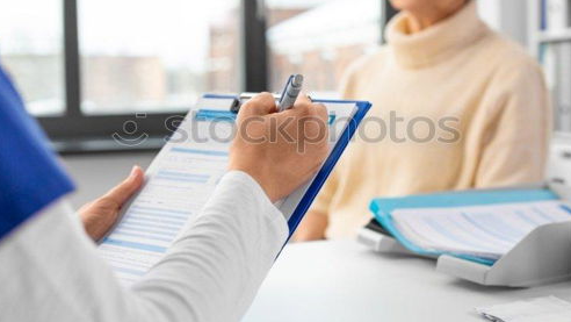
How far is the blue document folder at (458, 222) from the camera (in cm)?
129.3
